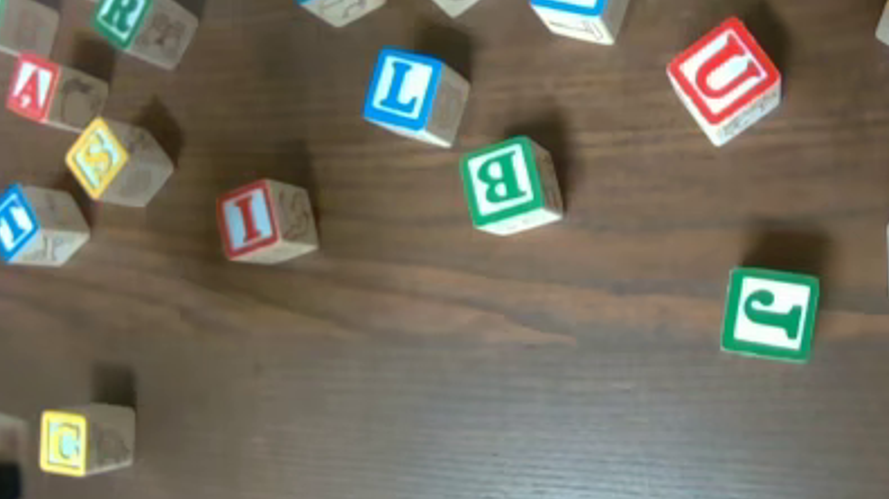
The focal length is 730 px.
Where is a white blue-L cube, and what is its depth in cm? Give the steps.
Location: (37, 225)
Opposite edges: (34, 263), (39, 187)
Size in the image = sqrt((39 - 34)^2 + (263 - 187)^2) = 76 px
Real size: about 4.0 cm
Distance = focal length * real size / size in the image = 730 * 4.0 / 76 = 38.4 cm
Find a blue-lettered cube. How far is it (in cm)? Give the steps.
Location: (417, 97)
Opposite edges: (373, 83), (461, 110)
Size in the image = sqrt((461 - 373)^2 + (110 - 83)^2) = 92 px
Real size: about 3.8 cm
Distance = focal length * real size / size in the image = 730 * 3.8 / 92 = 30.2 cm
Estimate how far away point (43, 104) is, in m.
0.362
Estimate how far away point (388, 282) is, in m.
0.336
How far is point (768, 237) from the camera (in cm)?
28.5
